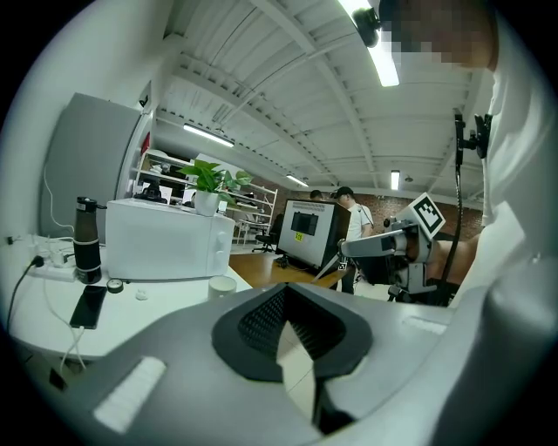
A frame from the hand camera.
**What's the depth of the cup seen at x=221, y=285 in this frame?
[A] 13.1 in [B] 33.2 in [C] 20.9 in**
[A] 13.1 in

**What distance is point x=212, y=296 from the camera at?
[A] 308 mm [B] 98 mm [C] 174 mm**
[A] 308 mm

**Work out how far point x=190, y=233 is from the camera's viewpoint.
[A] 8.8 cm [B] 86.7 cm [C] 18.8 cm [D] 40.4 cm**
[D] 40.4 cm

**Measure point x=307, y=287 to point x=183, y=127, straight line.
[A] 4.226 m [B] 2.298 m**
[A] 4.226 m

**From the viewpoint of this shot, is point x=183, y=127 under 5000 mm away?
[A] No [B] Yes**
[B] Yes

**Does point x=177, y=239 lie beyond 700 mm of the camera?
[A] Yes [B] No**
[B] No

